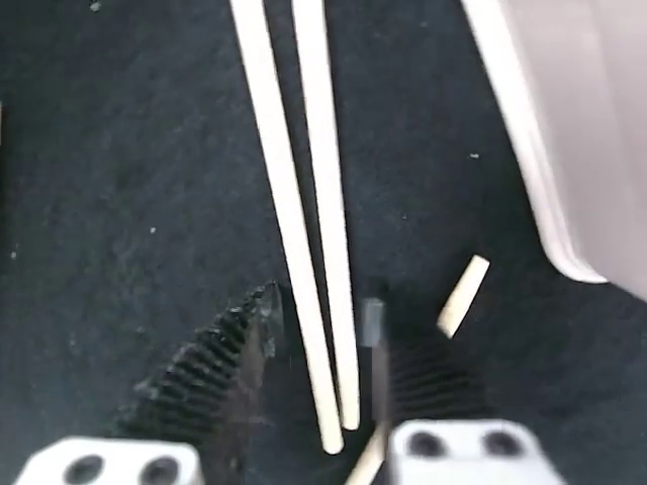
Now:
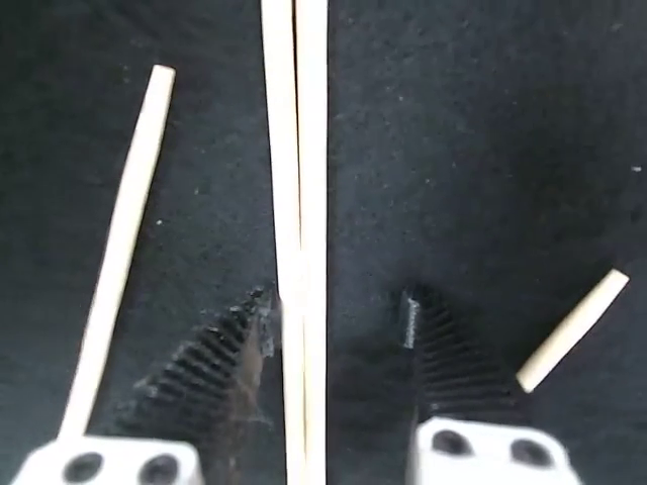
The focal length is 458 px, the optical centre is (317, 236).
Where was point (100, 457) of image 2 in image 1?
on the gripper
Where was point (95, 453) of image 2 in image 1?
on the gripper
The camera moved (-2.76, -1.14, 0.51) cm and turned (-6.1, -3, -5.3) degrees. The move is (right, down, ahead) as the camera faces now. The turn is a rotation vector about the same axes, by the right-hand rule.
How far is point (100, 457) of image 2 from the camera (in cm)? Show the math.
In image 1: it moves with the camera, so can't triangulate
Depth ≈ 7.6 cm
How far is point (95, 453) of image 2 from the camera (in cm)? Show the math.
In image 1: it moves with the camera, so can't triangulate
Depth ≈ 7.6 cm
